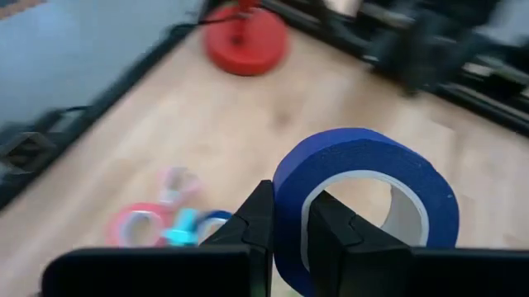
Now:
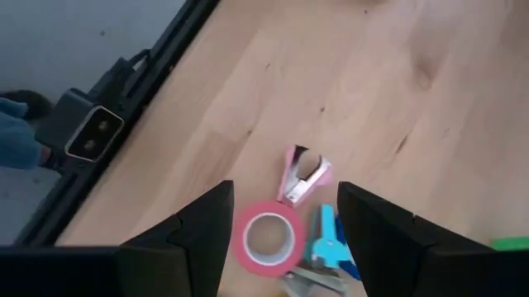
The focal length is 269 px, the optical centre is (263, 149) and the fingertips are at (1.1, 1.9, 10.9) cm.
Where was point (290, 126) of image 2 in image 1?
[176, 156]
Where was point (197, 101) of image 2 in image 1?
[109, 140]
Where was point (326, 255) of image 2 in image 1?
[173, 238]
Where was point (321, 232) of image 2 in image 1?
[174, 224]
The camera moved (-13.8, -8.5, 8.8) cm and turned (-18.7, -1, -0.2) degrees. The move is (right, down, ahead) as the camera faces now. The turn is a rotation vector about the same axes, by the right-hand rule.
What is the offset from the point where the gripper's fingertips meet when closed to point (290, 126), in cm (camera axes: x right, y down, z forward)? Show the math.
Match in image 1: (176, 156)
Lens distortion: small
Corrected for the turn = (176, 156) rotated by (18.7, 1, 0.2) degrees = (177, 66)
Parallax in x = 177 − 290 = -113 px
Pixels from centre = 177 − 263 = -86 px
Depth = (focal length × move right − pixels from centre × move ahead) / parallax = (269 × (-13.8) − (-86) × 8.8) / (-113) = (-3712.2 − (-756.8)) / (-113) = -2955.4 / (-113) = 26.2 cm
Right of the camera = (x − centre x) × depth / focal length = (290 − 263) × 26.2 / 269 = 2.6 cm
Down from the camera = (y − centre y) × depth / focal length = (126 − 149) × 26.2 / 269 = -2.2 cm
Offset = (right, down, depth) − fingertips = (2.6, -2.2, 26.2) − (1.1, 1.9, 10.9) = (1.5, -4.1, 15.3) cm
Would closing now pinch that exact spot? no
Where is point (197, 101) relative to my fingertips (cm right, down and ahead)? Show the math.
Match in image 1: (109, 140)
Lens distortion: small
Corrected for the turn = (109, 140) rotated by (18.7, 1, 0.2) degrees = (105, 48)
Parallax in x = 105 − 197 = -92 px
Pixels from centre = 105 − 263 = -158 px
Depth = (focal length × move right − pixels from centre × move ahead) / parallax = (269 × (-13.8) − (-158) × 8.8) / (-92) = (-3712.2 − (-1390.4)) / (-92) = -2321.8 / (-92) = 25.2 cm
Right of the camera = (x − centre x) × depth / focal length = (197 − 263) × 25.2 / 269 = -6.2 cm
Down from the camera = (y − centre y) × depth / focal length = (101 − 149) × 25.2 / 269 = -4.5 cm
Offset = (right, down, depth) − fingertips = (-6.2, -4.5, 25.2) − (1.1, 1.9, 10.9) = (-7.3, -6.4, 14.3) cm
Would closing now pinch that exact spot? no
